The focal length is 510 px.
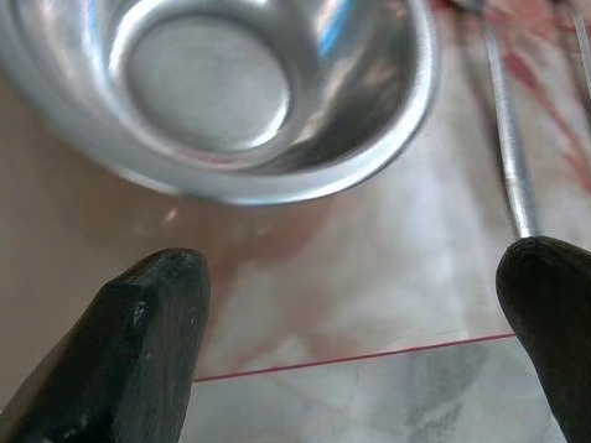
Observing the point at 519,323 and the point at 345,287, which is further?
the point at 345,287

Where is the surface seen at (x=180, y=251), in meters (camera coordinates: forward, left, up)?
(0.099, 0.022, -0.006)

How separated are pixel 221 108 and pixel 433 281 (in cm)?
9.5

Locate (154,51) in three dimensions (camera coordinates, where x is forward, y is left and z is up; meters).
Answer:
(0.171, 0.047, 0.057)

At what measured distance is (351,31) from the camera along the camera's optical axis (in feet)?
0.571

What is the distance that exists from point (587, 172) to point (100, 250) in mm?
204

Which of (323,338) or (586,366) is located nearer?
(586,366)

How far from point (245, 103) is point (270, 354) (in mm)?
85

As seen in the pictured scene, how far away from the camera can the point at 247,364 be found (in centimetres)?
14.7

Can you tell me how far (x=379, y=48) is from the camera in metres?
0.168

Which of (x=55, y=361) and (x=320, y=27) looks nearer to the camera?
(x=55, y=361)

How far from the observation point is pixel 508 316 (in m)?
0.100

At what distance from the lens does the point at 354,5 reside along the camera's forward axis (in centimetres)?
17.1

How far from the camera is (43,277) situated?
13.8cm

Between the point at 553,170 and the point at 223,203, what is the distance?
0.519ft

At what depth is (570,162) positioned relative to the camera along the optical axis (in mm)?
218

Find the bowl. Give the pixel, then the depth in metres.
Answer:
(205, 68), 0.175 metres

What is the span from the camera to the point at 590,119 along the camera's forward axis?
233mm
